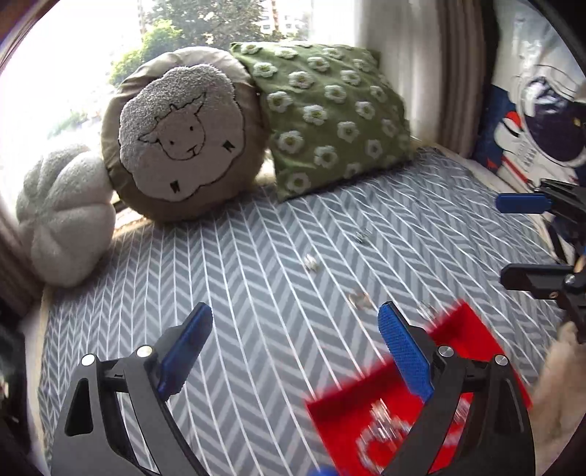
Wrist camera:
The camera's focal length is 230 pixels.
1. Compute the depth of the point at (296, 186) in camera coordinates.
41.4cm
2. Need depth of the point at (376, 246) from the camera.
32.5cm
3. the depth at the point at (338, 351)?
22.6cm
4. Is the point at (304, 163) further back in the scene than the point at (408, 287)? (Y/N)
Y
